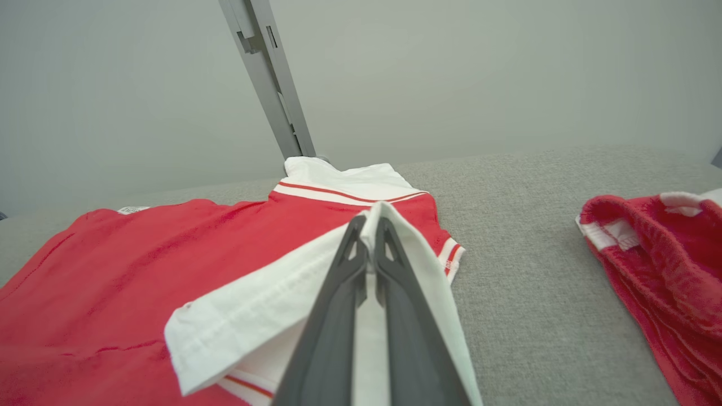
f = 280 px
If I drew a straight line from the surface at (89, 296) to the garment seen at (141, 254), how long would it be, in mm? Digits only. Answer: 47
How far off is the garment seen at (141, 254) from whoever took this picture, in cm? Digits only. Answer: 23.7
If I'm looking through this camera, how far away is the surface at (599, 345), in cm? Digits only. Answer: 14.4
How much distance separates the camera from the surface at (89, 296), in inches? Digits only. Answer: 8.4
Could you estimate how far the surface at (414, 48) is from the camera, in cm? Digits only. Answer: 49.1
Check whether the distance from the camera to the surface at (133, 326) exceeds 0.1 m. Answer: Yes.
